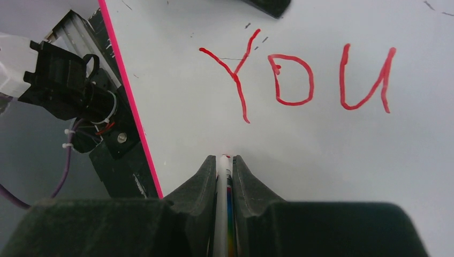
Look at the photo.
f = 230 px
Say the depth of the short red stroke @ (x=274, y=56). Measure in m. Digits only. 0.146
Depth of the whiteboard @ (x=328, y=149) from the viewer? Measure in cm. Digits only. 16.2
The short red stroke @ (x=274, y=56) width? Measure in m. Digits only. 0.023
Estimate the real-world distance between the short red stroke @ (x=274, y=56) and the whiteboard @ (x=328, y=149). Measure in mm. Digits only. 74
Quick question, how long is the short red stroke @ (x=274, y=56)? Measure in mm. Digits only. 33
